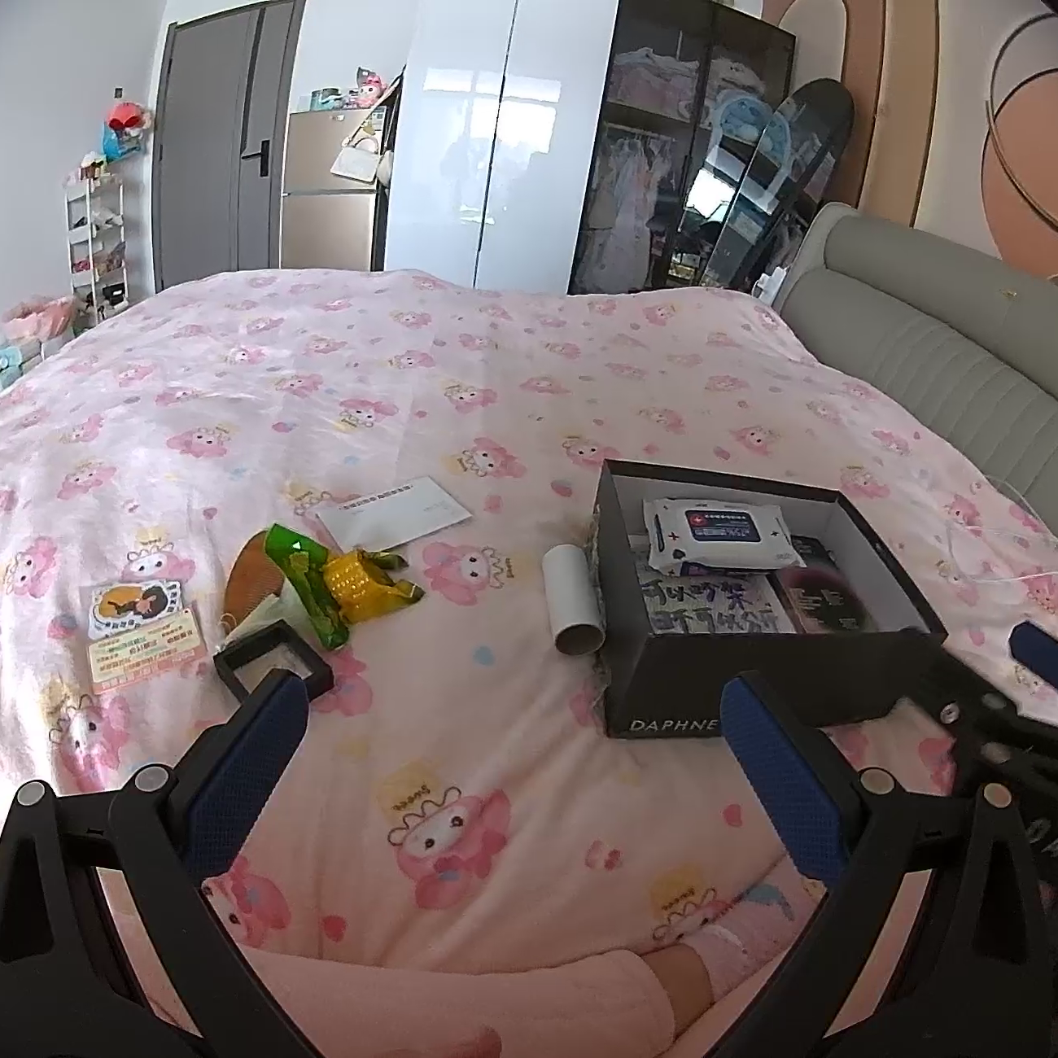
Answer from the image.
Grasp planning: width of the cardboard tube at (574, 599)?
4.5 centimetres
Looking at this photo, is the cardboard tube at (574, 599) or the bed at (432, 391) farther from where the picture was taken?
the bed
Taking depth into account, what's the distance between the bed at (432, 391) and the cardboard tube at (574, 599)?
44.4 centimetres
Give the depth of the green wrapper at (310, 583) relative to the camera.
38.1 centimetres
